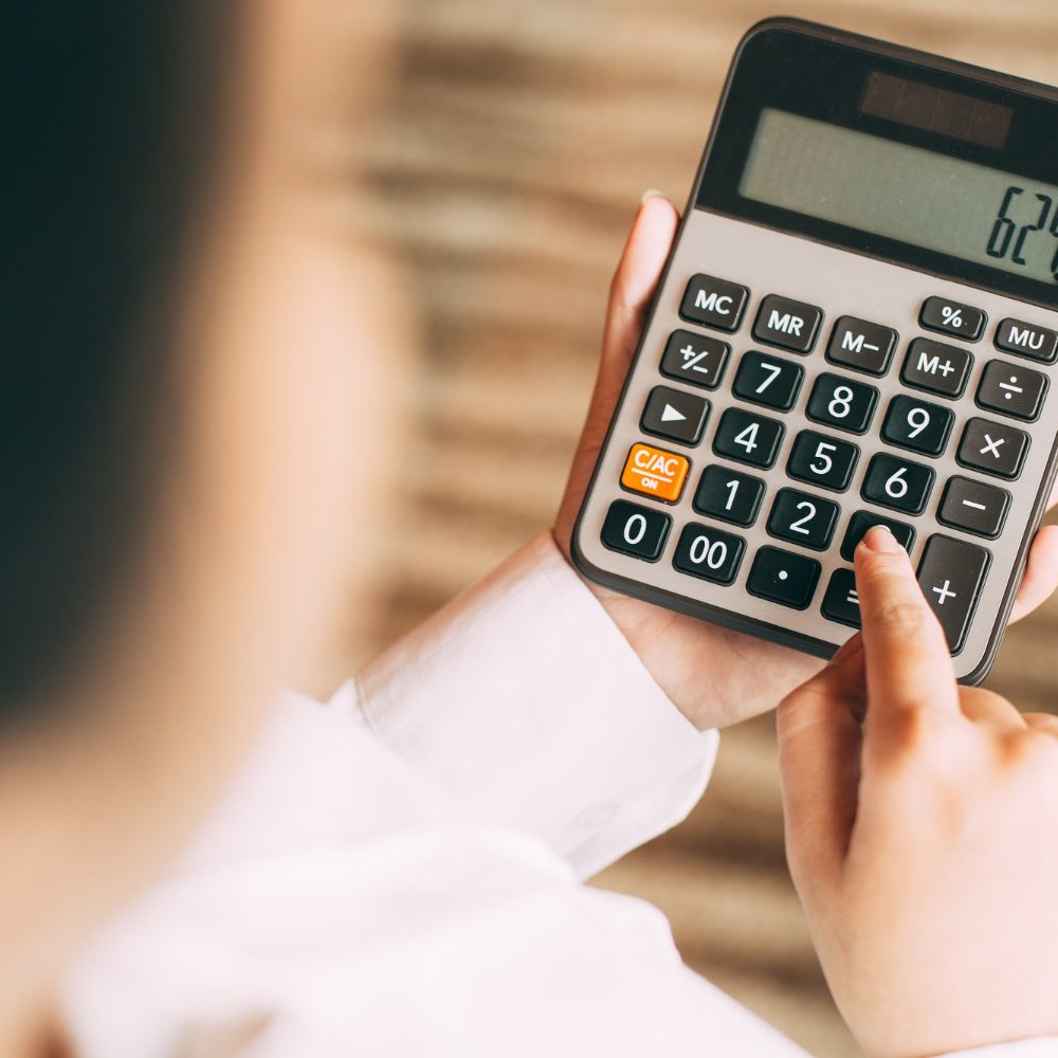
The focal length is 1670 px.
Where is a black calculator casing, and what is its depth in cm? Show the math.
Position in the image: (854, 304)
Opposite edges: (692, 613), (1021, 79)
Apparent size = √((1021 - 692)² + (613 - 79)²) = 627 px
True size ≈ 15.5 cm
Distance = focal length × true size / apparent size = 1670 × 15.5 / 627 = 41.3 cm
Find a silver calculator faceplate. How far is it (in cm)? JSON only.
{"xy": [837, 298], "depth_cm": 41.7}
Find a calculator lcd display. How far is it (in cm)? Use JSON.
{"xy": [914, 194], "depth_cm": 41.2}
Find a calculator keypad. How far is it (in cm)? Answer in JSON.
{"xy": [828, 437], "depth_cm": 41.5}
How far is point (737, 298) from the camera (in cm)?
42.0
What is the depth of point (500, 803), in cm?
40.6
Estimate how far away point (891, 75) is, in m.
0.41
